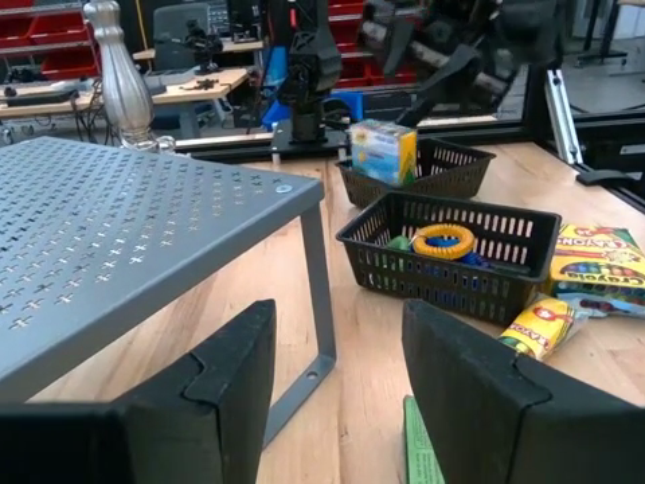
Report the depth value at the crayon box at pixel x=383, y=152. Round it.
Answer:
about 48 cm
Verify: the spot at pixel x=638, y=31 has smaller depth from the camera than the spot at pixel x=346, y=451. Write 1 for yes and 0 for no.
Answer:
0
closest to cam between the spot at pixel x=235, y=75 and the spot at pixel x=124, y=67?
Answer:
the spot at pixel x=124, y=67
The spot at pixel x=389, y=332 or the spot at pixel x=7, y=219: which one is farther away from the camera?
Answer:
the spot at pixel x=389, y=332
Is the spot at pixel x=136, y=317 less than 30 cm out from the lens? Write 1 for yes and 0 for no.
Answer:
1
